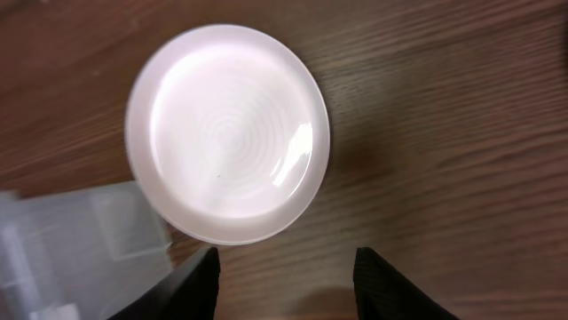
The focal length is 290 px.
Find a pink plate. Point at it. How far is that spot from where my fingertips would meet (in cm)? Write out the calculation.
Where the fingertips would meet: pixel (280, 264), depth ≈ 9.5 cm
Pink plate: pixel (228, 132), depth ≈ 26.3 cm
Ahead = object depth - fingertip depth = 26.3 - 9.5 = 16.8 cm
Right of the fingertips ≈ -4.8 cm
Down from the fingertips ≈ -5.8 cm
Straight-line distance = √(ahead² + right² + down²) = √(16.8² + (-4.8)² + (-5.8)²) = 18.4 cm
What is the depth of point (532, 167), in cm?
21.4
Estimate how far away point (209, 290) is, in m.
0.088
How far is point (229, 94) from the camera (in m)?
0.258
